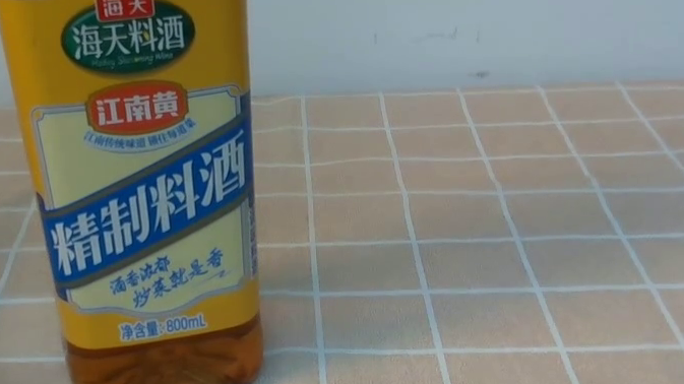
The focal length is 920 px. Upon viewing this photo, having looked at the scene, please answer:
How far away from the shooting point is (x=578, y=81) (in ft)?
2.023

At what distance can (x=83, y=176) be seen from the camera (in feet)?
0.899

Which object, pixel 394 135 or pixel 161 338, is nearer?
pixel 161 338

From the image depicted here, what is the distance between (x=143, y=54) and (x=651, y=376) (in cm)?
21.8

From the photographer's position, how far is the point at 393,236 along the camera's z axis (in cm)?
42.9

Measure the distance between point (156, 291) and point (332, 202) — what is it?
16.6 cm

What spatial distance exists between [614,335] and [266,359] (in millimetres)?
135

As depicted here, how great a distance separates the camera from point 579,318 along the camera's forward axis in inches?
14.85

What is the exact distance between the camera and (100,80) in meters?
0.260

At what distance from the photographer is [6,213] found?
45.3 centimetres

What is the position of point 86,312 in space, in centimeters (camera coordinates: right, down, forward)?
(-8.5, 4.0, 30.1)

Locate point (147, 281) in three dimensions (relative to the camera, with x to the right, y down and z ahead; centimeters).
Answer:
(-6.4, 3.0, 30.0)

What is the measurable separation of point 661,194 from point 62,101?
30.2 centimetres

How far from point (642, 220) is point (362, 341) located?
0.500 ft

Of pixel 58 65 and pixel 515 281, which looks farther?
pixel 515 281

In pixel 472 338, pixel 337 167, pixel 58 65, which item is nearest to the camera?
pixel 58 65

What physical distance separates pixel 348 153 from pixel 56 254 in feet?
0.768

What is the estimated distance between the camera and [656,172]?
1.550ft

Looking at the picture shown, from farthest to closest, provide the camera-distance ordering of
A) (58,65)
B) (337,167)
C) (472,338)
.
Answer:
(337,167) → (472,338) → (58,65)

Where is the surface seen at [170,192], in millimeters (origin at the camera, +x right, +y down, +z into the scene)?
(-53, 0, 284)

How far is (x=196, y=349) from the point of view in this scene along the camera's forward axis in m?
0.321

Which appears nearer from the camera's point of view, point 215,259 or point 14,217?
point 215,259

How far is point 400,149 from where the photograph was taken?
1.643ft
